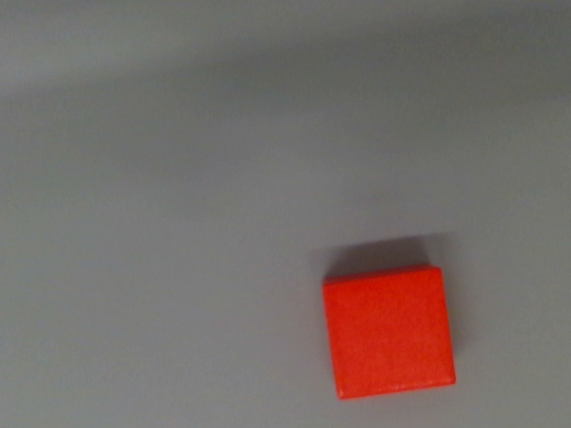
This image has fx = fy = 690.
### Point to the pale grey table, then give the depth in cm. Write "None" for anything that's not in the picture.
x=126, y=297, 27.8 centimeters

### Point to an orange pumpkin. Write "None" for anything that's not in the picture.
None

